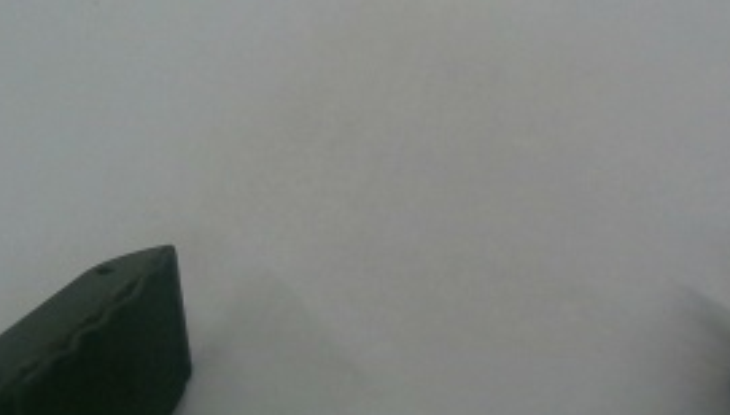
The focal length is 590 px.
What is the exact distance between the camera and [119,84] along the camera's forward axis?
0.130m

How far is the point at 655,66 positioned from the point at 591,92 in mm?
17

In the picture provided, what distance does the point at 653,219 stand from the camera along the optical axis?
4.15 inches

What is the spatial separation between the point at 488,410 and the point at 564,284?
0.086ft

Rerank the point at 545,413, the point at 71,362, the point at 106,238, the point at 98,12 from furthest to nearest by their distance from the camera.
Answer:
the point at 98,12
the point at 106,238
the point at 545,413
the point at 71,362

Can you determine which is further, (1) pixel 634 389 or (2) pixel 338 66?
(2) pixel 338 66

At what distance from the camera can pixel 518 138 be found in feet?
0.382

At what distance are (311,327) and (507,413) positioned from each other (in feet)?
0.116

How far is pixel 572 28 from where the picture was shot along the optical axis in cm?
13.1

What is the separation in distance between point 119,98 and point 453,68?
0.232ft

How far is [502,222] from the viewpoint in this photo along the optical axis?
107 millimetres

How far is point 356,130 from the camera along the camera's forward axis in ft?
0.393

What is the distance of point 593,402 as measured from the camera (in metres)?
0.090

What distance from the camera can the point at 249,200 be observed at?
0.113 metres

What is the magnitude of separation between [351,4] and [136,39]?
49 millimetres

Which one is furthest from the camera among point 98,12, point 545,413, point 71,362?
point 98,12

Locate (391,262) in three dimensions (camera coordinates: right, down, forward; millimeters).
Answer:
(5, 10, 105)

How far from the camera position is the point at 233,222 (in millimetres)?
111

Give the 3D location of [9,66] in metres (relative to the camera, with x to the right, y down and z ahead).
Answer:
(-0.076, -0.030, 0.134)

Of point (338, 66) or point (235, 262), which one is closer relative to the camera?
point (235, 262)

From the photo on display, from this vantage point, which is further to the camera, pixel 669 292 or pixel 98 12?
pixel 98 12

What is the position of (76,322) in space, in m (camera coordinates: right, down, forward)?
(-0.032, 0.013, 0.067)

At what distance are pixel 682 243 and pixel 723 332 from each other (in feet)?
0.057
